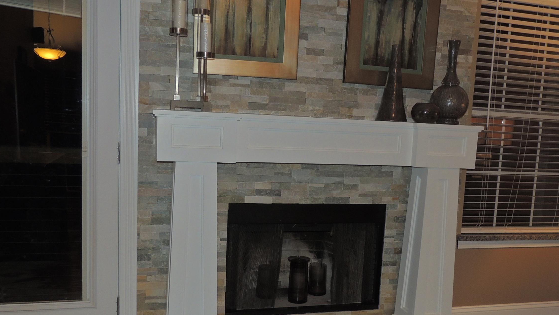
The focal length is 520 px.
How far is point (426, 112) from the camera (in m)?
2.663
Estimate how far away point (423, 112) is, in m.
2.663
